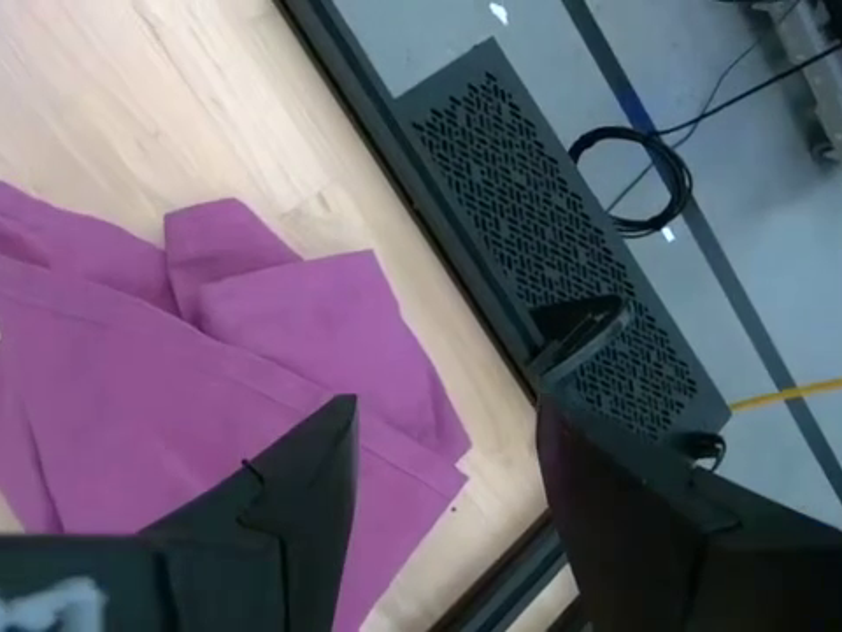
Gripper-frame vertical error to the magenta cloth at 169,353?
1.5 in down

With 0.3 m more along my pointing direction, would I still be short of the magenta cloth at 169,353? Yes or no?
no

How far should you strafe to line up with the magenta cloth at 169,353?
4.0 in left

